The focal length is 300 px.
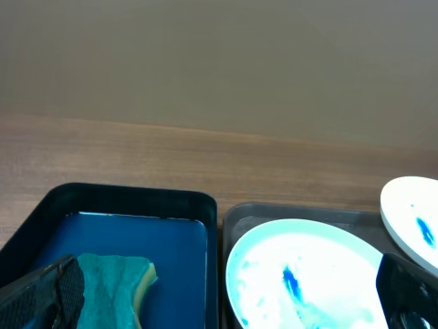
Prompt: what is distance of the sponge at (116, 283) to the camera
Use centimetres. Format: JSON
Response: {"result_cm": 24.6}

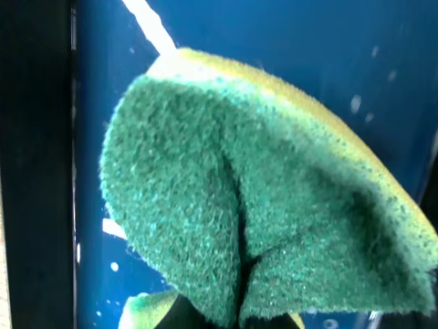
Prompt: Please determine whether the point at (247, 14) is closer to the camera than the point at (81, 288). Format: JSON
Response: {"result": true}

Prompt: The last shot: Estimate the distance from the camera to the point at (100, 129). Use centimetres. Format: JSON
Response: {"result_cm": 15.5}

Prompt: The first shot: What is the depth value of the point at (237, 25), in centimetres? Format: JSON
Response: {"result_cm": 52.2}

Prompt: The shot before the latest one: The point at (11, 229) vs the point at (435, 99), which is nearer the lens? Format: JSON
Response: {"result": "point at (11, 229)"}

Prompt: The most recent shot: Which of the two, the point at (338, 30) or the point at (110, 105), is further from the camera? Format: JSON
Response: {"result": "point at (110, 105)"}

